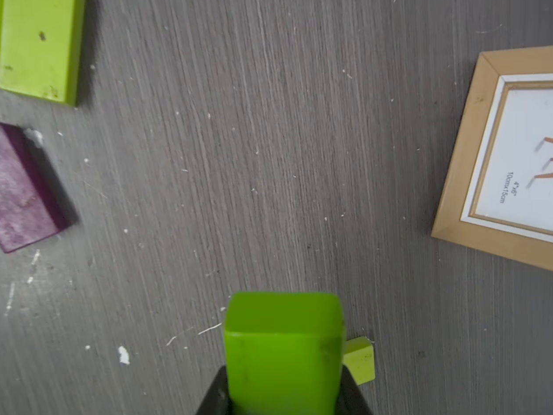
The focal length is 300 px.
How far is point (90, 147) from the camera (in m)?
0.174
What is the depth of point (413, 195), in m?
0.239
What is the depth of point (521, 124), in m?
0.210
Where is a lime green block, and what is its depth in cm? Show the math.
Position in the image: (285, 332)
Edges: (228, 382), (339, 382)
Apparent span = 339 - 228 = 111 px
Actual span: about 2.8 cm
Depth = focal length * actual span / apparent span = 300 * 2.8 / 111 = 7.6 cm
